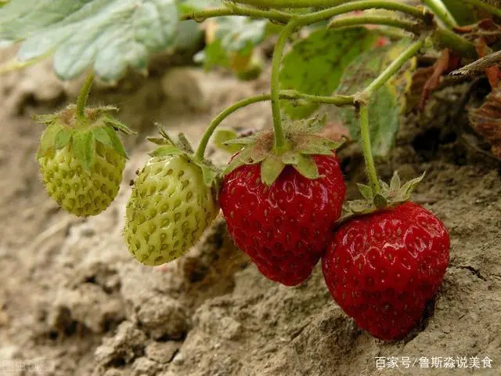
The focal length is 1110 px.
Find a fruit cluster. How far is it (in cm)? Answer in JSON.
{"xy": [260, 212], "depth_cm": 24.7}
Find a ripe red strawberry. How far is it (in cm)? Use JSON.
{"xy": [387, 268], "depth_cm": 23.8}
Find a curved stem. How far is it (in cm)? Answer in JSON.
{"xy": [262, 99], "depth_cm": 25.8}
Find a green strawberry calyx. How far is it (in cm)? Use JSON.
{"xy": [291, 153], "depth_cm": 24.8}
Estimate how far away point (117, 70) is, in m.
0.24
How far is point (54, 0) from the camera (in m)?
0.26
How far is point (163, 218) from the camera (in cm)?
25.7
